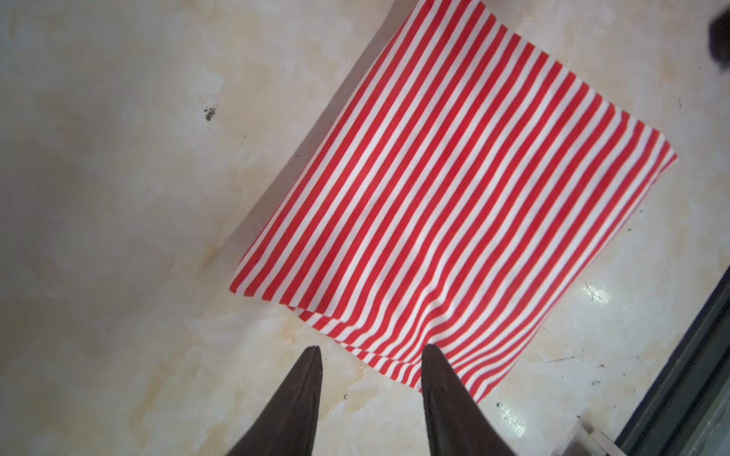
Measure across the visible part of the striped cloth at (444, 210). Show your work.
Actual span ≈ 18.7 cm
Edges: (331, 128), (560, 295)
Span in the image = √((560 - 331)² + (295 - 128)²) = 283 px
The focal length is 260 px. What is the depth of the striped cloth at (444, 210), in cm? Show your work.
Distance = focal length × actual span / span in the image = 260 × 18.7 / 283 = 17.2 cm
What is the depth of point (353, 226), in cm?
16.0
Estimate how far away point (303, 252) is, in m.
0.16
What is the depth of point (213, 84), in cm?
16.5
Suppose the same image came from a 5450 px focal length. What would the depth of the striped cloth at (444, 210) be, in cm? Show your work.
Distance = focal length × actual span / span in the image = 5450 × 18.7 / 283 = 360.1 cm
